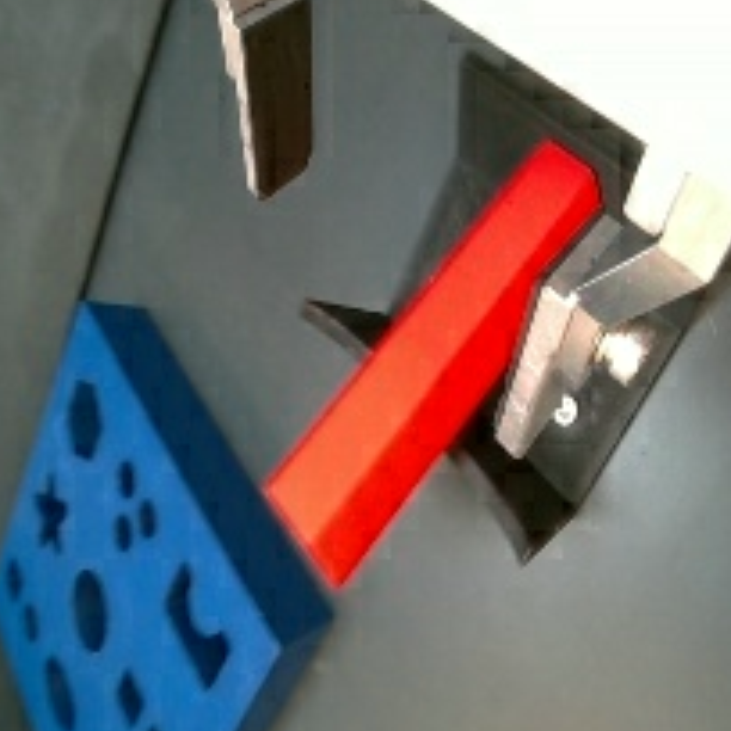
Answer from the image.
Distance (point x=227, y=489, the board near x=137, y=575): 3 inches
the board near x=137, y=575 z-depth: 13 inches
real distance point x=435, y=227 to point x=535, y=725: 7 inches
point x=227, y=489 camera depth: 13 inches
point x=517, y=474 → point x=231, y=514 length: 7 inches
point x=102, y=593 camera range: 16 inches
